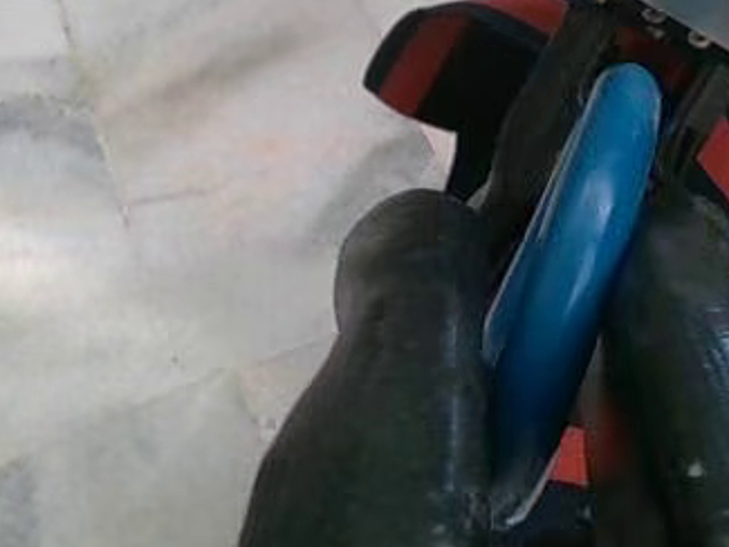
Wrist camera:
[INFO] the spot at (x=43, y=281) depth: 836 millimeters
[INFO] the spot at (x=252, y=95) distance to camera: 942 millimeters
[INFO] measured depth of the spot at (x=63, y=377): 801 millimeters
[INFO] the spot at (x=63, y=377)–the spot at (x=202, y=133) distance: 273 millimeters
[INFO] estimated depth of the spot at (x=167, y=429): 792 millimeters
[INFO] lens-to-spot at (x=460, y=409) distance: 66 millimeters
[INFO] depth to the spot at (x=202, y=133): 918 millimeters
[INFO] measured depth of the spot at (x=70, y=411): 789 millimeters
